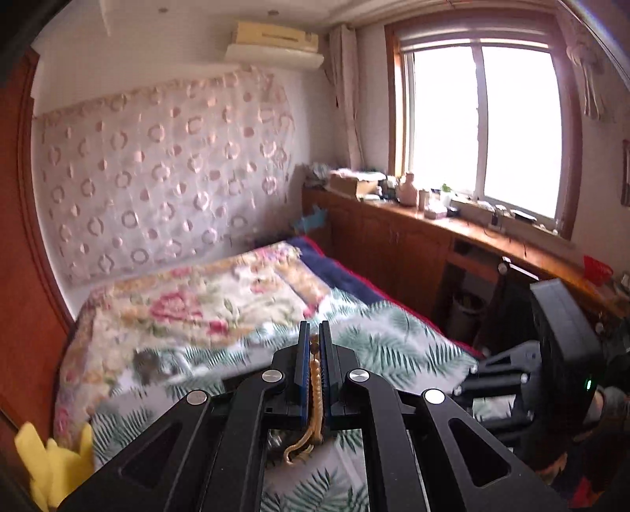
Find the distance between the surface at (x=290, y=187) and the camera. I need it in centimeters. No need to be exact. 222 centimeters or so.
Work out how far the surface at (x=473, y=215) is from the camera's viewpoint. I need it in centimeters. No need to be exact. Its depth is about 135 centimeters.
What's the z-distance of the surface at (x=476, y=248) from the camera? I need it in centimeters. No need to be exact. Depth: 113 centimeters.
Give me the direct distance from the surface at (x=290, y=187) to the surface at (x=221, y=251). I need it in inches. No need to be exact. roughly 35 inches
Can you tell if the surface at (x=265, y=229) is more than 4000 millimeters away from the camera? no
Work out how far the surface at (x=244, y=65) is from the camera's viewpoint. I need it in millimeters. Roughly 1475 millimeters.
